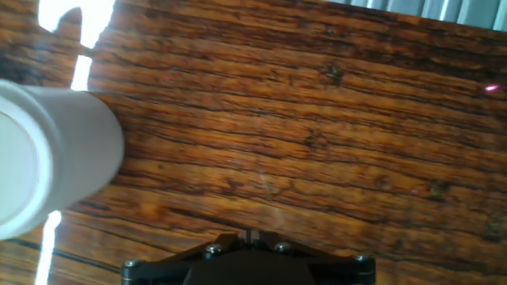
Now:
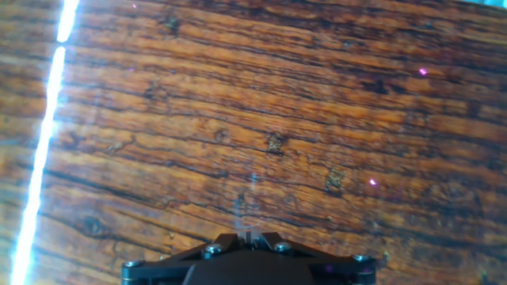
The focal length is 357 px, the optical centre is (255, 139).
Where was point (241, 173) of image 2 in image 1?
[400, 219]
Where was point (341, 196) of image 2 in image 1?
[499, 241]
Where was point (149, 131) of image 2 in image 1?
[307, 178]
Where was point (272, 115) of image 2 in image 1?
[435, 162]
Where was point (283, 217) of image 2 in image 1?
[440, 261]
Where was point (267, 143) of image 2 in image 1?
[428, 190]
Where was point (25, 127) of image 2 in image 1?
[180, 174]
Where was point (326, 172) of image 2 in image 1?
[486, 218]
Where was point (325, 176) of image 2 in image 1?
[484, 222]
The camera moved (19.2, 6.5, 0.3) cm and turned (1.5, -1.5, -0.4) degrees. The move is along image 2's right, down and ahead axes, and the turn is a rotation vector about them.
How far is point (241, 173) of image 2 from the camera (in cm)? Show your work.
In image 1: (400, 219)
Lens distortion: small
Without the rotation = (400, 219) rotated by (-1.5, 1.5, 0.4) degrees = (411, 231)
Disparity in x = 411 - 241 = 170 px
Pixels from centre = 411 - 255 = 156 px
Depth = (focal length * move right - pixels from centre * move ahead) / disparity = (357 * 19.2 - 156 * 0.3) / 170 = (6854.4 - 46.8) / 170 = 6807.6 / 170 = 40.0 cm
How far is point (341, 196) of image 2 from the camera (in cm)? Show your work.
In image 1: (499, 241)
Lens distortion: small
Without the rotation = (499, 241) rotated by (-1.5, 1.5, 0.4) degrees = (514, 255)
Disparity in x = 514 - 341 = 173 px
Pixels from centre = 514 - 255 = 259 px
Depth = (focal length * move right - pixels from centre * move ahead) / disparity = (357 * 19.2 - 259 * 0.3) / 173 = (6854.4 - 77.7) / 173 = 6776.7 / 173 = 39.2 cm
